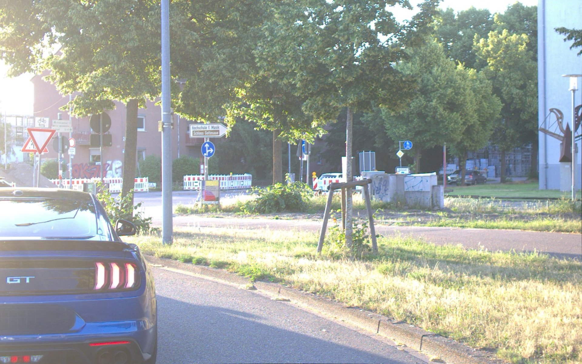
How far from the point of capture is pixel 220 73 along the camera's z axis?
70.7 ft

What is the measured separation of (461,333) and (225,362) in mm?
2210

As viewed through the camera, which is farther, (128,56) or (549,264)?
(128,56)

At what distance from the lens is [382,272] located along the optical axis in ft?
48.6

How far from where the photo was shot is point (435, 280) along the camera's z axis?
1353cm

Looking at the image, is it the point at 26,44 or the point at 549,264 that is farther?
the point at 26,44

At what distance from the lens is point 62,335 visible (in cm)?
647

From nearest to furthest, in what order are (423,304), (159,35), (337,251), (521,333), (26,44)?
1. (521,333)
2. (423,304)
3. (337,251)
4. (159,35)
5. (26,44)

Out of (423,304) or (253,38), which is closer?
(423,304)

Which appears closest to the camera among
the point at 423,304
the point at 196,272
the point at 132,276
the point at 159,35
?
the point at 132,276

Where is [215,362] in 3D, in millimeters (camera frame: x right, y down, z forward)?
(-608, 1523, 8628)

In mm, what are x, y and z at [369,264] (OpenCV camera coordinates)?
(1244, 1320, 15945)

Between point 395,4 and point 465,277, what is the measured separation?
166 inches

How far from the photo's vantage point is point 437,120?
233 feet

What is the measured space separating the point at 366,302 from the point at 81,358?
18.5 ft

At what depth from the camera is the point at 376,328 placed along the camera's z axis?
10.1 m

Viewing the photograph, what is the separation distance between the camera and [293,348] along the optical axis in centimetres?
949

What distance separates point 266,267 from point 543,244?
22.6ft

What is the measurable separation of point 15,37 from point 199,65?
4127mm

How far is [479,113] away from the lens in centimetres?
7246

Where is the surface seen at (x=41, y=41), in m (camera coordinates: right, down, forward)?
(-5.41, -2.96, 22.69)

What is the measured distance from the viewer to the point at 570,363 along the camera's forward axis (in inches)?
305

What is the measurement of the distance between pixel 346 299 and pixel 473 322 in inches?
88.2
